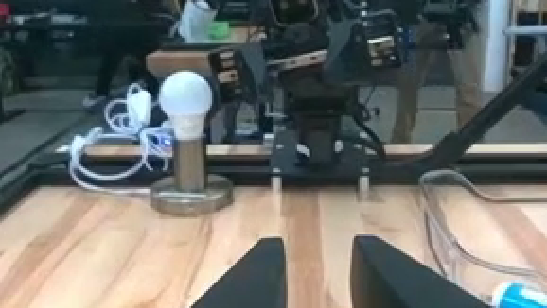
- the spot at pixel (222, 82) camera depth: 0.62 m
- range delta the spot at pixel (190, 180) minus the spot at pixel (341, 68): 0.15 m
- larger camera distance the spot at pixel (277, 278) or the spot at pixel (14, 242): the spot at pixel (14, 242)
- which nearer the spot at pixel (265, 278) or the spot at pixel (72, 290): the spot at pixel (265, 278)
